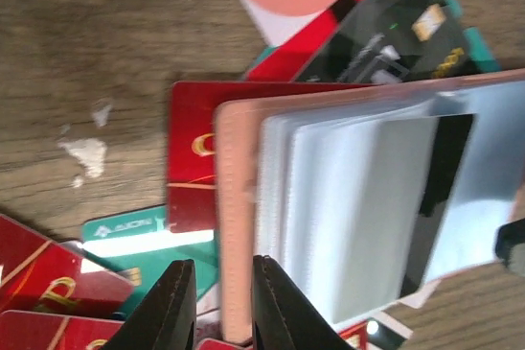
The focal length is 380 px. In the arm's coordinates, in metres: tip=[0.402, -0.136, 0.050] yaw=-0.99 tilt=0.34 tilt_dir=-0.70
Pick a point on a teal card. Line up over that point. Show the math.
Teal card: pixel (132, 242)
Where the gripper would land: (187, 207)
Gap right in the image ≈ -0.020 m
Gap up in the image ≈ -0.010 m
Image right, in the arm's axes = (cos(yaw), sin(yaw)) = (cos(-0.99), sin(-0.99)) = (0.549, -0.836)
Image up, in the arm's axes = (-sin(yaw), cos(yaw)) = (0.836, 0.549)
Move = gap right × image right + gap up × image up = -0.020 × (0.549, -0.836) + (-0.010) × (0.836, 0.549) = (-0.019, 0.011) m
New position = tip + move = (0.402, -0.136) + (-0.019, 0.011) = (0.383, -0.125) m
Length of the move = √((-0.019)² + 0.011²) = 0.022 m
Lined up before the move (within 0.02 m)? 0.022 ≥ 0.02, so no
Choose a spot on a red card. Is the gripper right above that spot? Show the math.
Red card: pixel (9, 268)
Where the gripper would land: (187, 207)
Gap right in the image ≈ -0.057 m
Gap up in the image ≈ -0.009 m
Image right, in the arm's axes = (cos(yaw), sin(yaw)) = (cos(-0.99), sin(-0.99)) = (0.549, -0.836)
Image up, in the arm's axes = (-sin(yaw), cos(yaw)) = (0.836, 0.549)
Move = gap right × image right + gap up × image up = -0.057 × (0.549, -0.836) + (-0.009) × (0.836, 0.549) = (-0.039, 0.043) m
New position = tip + move = (0.402, -0.136) + (-0.039, 0.043) = (0.363, -0.093) m
Length of the move = √((-0.039)² + 0.043²) = 0.058 m
Lined up (within 0.02 m)? 0.058 ≥ 0.02, so no
